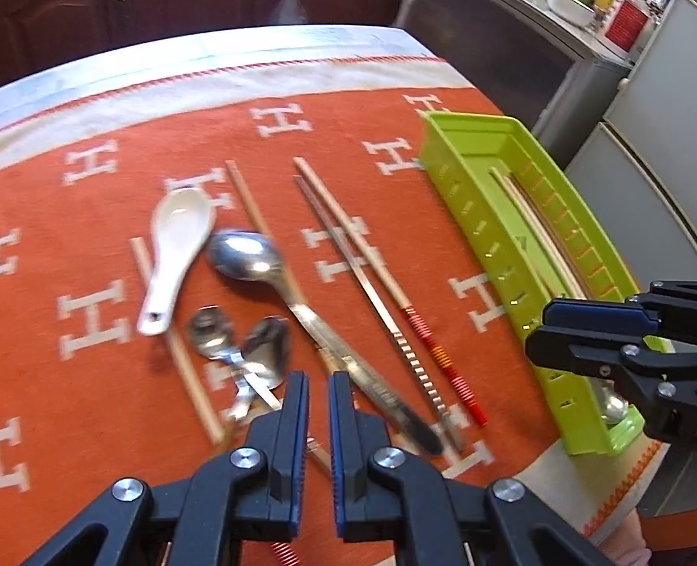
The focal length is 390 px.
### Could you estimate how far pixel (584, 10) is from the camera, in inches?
20.7 in

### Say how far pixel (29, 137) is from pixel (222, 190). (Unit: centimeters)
22.4 cm

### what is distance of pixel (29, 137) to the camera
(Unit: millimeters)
257 mm

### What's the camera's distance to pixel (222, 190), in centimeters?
26.9 cm

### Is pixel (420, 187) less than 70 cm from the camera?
yes

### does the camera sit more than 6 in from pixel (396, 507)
no

